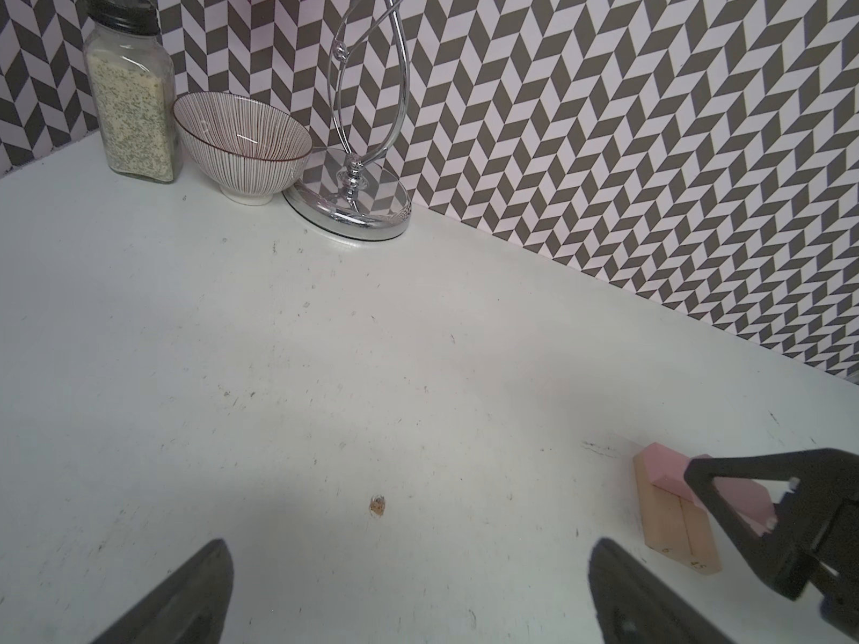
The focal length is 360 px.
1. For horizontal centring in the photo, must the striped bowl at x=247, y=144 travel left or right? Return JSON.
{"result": "right"}
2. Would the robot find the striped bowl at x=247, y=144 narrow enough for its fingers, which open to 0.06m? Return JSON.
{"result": false}
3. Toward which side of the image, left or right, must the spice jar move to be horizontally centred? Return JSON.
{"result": "right"}
